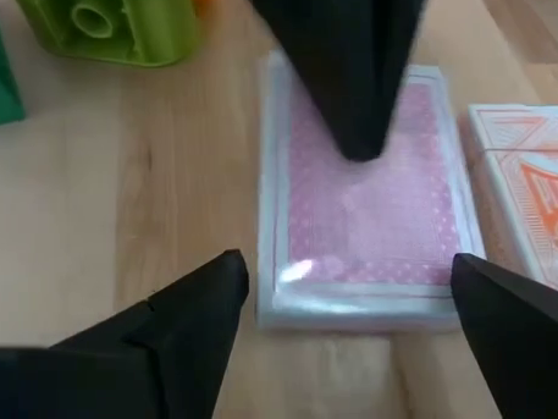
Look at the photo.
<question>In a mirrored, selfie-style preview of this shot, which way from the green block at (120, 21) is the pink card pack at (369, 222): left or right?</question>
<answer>left</answer>
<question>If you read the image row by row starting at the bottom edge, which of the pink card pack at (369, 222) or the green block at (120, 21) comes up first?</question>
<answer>the pink card pack</answer>
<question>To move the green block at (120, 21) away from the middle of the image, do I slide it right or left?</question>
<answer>left</answer>
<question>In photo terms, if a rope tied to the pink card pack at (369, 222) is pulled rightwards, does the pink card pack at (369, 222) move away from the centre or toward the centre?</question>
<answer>away from the centre</answer>
